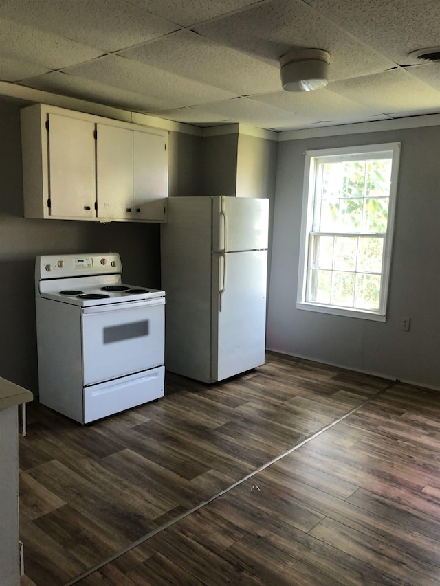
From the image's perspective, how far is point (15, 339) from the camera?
353 centimetres

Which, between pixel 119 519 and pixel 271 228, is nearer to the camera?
pixel 119 519

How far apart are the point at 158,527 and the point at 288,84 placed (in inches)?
89.1

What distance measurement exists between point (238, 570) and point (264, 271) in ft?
9.01

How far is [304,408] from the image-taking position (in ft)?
11.9

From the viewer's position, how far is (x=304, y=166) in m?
4.70

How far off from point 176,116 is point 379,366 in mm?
2866

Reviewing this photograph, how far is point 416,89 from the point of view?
311cm

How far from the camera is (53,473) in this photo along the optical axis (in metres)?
2.63

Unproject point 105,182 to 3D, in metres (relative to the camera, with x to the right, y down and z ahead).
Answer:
(-0.86, -0.83, 3.61)

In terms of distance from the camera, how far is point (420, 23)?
202 cm

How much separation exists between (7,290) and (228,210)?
69.6 inches

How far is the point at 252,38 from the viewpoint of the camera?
2225 millimetres

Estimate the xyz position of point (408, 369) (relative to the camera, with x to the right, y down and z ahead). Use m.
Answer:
(1.65, 0.68, 4.22)

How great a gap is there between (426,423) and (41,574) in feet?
8.70

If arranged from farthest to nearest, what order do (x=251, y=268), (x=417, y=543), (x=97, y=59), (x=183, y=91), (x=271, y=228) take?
(x=271, y=228) → (x=251, y=268) → (x=183, y=91) → (x=97, y=59) → (x=417, y=543)

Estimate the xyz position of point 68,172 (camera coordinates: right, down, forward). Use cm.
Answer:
(-105, -84, 334)

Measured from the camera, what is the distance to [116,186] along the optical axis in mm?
3689

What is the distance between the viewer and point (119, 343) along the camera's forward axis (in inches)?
133

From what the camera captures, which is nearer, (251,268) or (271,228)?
(251,268)

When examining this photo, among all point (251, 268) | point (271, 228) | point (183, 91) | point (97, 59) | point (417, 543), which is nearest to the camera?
point (417, 543)

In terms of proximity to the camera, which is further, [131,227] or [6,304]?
[131,227]

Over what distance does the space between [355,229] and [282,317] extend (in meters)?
1.18
